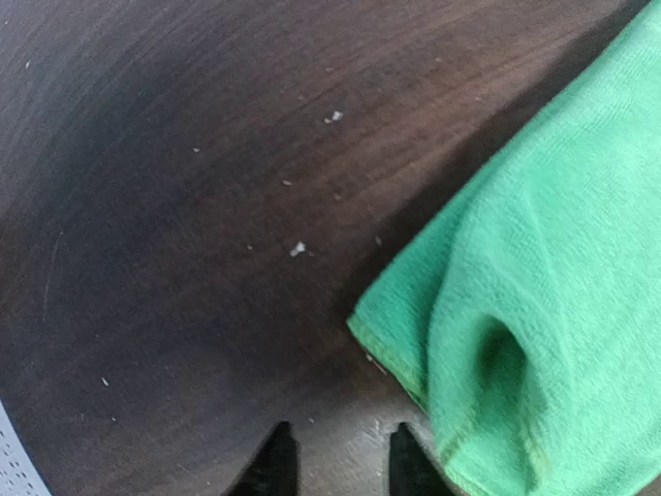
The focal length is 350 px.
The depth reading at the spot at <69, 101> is 0.13 m.
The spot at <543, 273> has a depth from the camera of 0.09 m.
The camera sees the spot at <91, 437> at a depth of 0.14 m.
